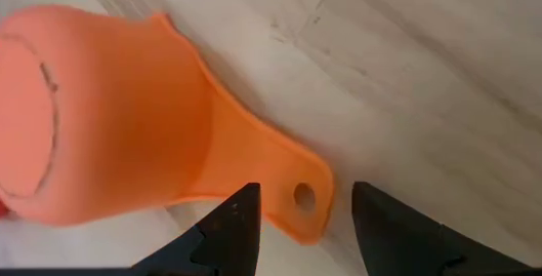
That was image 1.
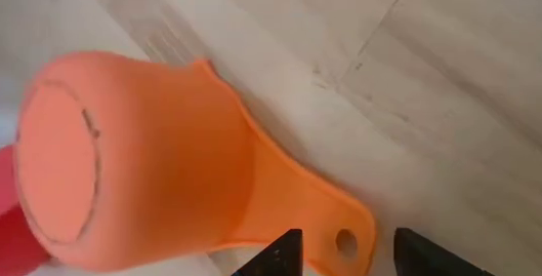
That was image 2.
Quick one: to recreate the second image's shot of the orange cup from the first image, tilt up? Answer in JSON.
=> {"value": "yes"}
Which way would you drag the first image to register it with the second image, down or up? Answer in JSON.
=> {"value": "down"}
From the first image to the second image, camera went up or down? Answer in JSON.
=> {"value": "up"}
